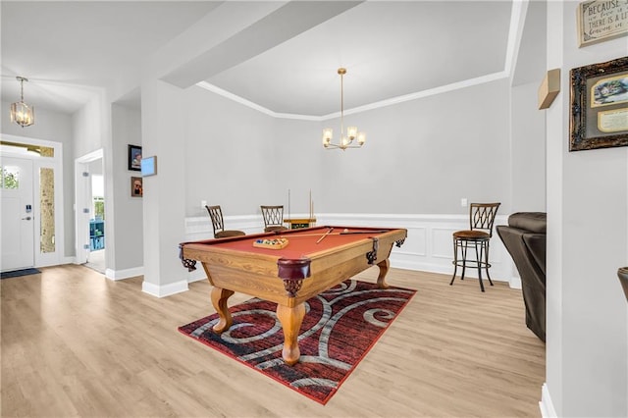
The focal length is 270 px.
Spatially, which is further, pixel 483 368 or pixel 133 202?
pixel 133 202

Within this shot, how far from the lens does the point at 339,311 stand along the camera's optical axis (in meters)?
2.76

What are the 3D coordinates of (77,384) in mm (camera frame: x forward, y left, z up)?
(1668, 1463, -1082)

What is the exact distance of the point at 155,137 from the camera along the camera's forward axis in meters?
3.35

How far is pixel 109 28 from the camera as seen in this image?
292 centimetres

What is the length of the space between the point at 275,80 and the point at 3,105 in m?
4.76

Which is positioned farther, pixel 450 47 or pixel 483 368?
pixel 450 47

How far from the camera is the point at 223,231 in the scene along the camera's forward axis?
405 centimetres

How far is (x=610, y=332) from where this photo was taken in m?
1.09

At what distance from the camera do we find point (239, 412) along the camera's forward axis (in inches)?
56.1

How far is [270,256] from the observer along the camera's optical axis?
168cm

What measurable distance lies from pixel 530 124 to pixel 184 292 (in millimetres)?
4983

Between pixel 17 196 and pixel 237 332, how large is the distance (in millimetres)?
5521

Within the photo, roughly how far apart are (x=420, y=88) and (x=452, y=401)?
439 cm

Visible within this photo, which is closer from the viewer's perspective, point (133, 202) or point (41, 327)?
point (41, 327)

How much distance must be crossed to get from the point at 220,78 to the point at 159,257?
9.12 ft

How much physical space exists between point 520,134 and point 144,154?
4958 mm

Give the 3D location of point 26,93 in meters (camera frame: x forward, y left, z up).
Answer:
(4.44, 4.73, 1.89)

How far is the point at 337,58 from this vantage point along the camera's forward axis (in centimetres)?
353

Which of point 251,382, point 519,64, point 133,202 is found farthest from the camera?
point 133,202

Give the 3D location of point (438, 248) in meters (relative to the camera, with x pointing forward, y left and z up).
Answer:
(4.43, -2.03, -0.65)

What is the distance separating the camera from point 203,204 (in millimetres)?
4301

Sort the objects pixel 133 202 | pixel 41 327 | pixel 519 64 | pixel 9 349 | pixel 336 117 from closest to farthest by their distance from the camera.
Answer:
pixel 9 349 < pixel 41 327 < pixel 519 64 < pixel 133 202 < pixel 336 117
